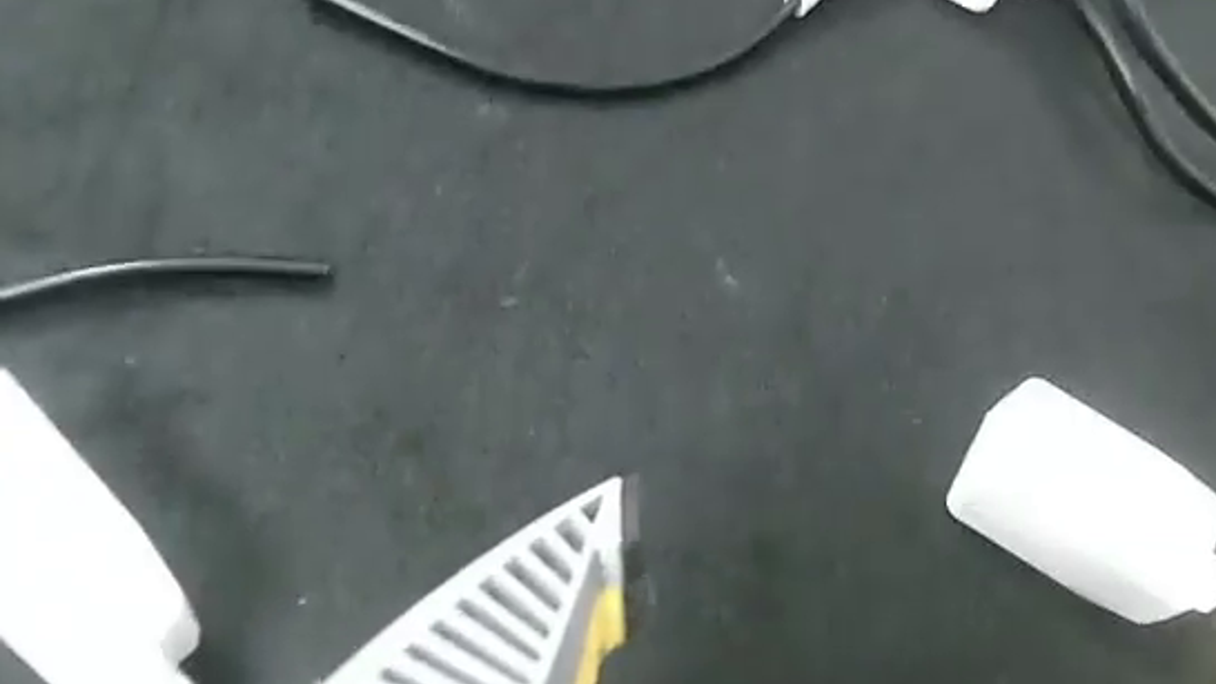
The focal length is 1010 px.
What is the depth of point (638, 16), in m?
0.249
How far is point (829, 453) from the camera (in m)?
0.212
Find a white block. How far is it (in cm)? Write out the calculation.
Position in the image: (1090, 497)
Edge pixels: (1064, 585), (1150, 444)
Span in pixels = sqrt((1150 - 1064)^2 + (585 - 444)^2) = 165 px
Actual span ≈ 3.4 cm
Distance = focal length * actual span / span in pixels = 1010 * 3.4 / 165 = 20.8 cm
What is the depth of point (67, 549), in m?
0.144
